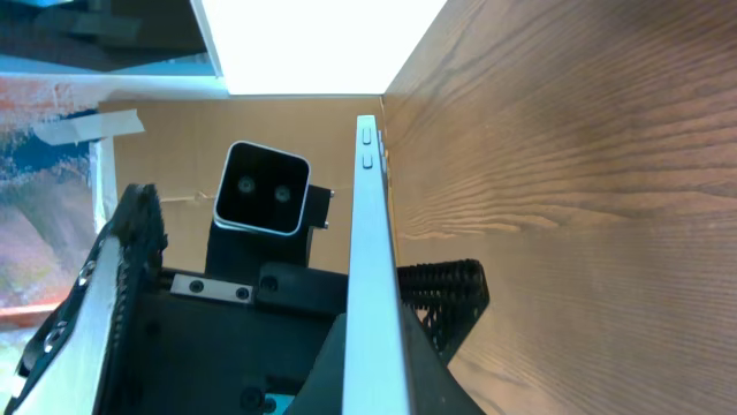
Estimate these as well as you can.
In this image, the depth of the spot at 609,30 is roughly 29.5 centimeters.
The spot at 347,95 lies at a distance from the spot at 275,102 of about 16.5 centimeters.
Between the spot at 275,102 and the spot at 418,250, the one more in the foreground is the spot at 418,250.
The camera depth at the spot at 602,153 is 31.0 centimeters.
In this image, the depth of the spot at 328,240 is roughly 82.5 centimeters.
The distance between the lens and the spot at 347,95 is 87.5 centimeters.
The image puts the spot at 62,250 at a depth of 72.3 centimeters.
